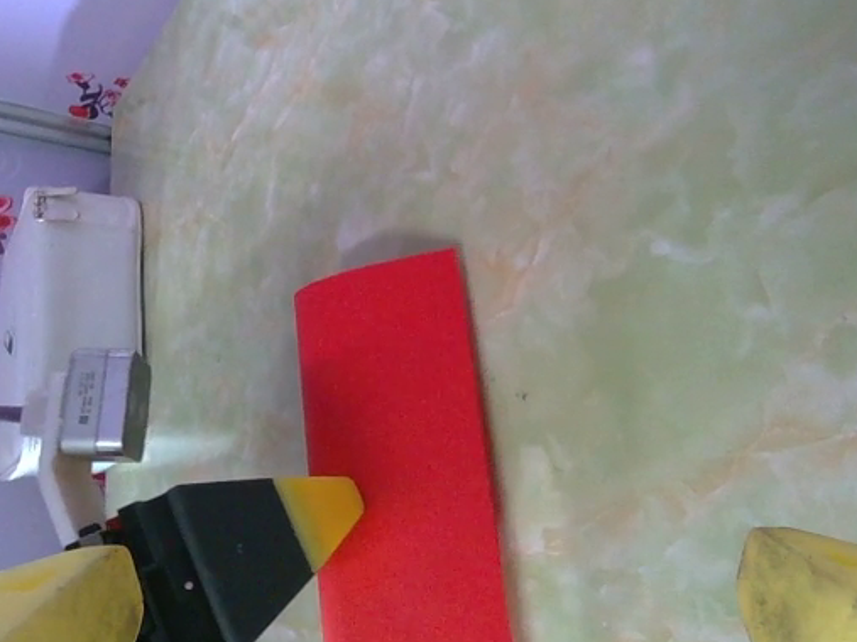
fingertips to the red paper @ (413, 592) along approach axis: 0.11 metres
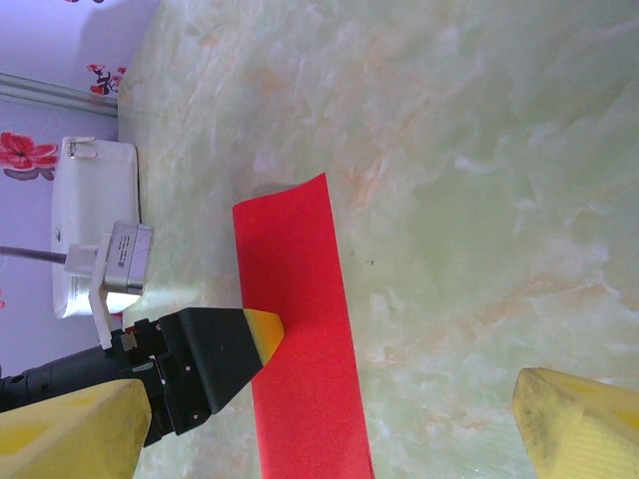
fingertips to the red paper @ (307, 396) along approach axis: 0.13 metres
